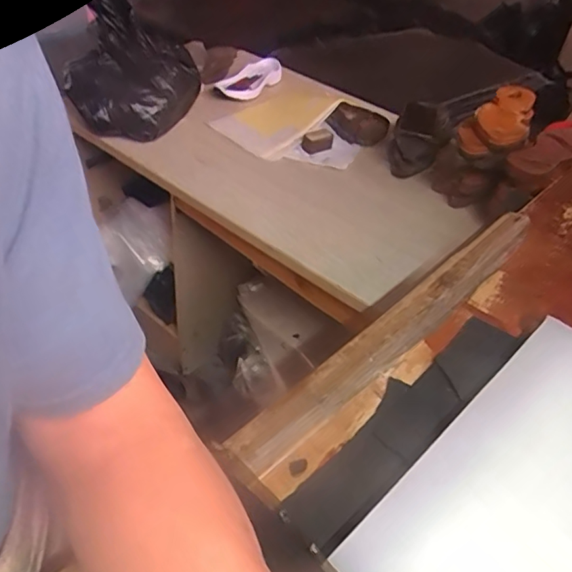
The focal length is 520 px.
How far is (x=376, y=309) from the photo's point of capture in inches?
32.86

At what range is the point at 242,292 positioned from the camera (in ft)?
4.905

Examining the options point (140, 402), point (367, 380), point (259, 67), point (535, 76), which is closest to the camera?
point (140, 402)

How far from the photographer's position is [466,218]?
1042 millimetres

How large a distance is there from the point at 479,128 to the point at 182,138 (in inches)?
25.28

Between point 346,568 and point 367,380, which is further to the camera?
point 367,380

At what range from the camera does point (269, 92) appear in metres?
1.448

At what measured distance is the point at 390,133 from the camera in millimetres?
1244

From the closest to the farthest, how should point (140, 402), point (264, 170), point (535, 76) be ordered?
point (140, 402) → point (264, 170) → point (535, 76)

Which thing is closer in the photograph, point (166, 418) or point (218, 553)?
point (218, 553)

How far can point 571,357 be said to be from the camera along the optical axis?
50.4 cm

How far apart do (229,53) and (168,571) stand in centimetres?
143.0

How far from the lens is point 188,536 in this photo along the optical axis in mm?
265

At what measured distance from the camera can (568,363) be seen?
1.645ft

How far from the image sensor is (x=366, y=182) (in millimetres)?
1145

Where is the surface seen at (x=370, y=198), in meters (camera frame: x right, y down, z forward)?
(0.180, -0.186, 1.102)

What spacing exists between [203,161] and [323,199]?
287 millimetres

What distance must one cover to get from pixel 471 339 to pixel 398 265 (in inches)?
15.53

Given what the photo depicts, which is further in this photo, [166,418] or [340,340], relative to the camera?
[340,340]

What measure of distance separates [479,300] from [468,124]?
1.853 feet

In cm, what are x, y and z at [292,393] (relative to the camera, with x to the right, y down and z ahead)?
(0.6, 9.3, 45.2)

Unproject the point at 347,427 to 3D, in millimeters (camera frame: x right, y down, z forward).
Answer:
(54, 124, 455)

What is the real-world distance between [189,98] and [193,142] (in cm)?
9.6
